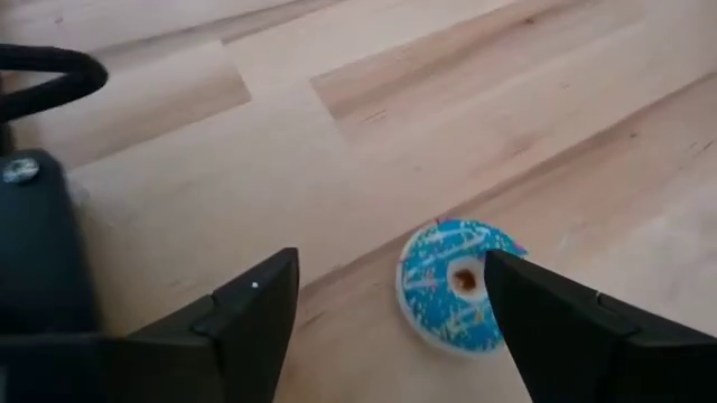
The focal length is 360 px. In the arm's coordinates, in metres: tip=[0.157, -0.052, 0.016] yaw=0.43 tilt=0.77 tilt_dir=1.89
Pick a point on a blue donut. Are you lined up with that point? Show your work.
Blue donut: at (458, 284)
Spot straight below the gripper: (378, 291)
Error right in the picture ≈ 0.026 m
Error up in the picture ≈ -0.001 m
Picture right, in the arm's axes = (cos(yaw), sin(yaw)) = (cos(0.43), sin(0.43)) = (0.909, 0.417)
Picture up, in the arm's axes = (-sin(yaw), cos(yaw)) = (-0.417, 0.909)
Move = error right · picture right + error up · picture up = 0.026 · (0.909, 0.417) + (-0.001) · (-0.417, 0.909) = (0.024, 0.010) m
New position = tip + move = (0.157, -0.052) + (0.024, 0.010) = (0.181, -0.042) m
Length of the move = √(0.024² + 0.010²) = 0.026 m
Lined up (within 0.02 m)? 0.026 ≥ 0.02, so no
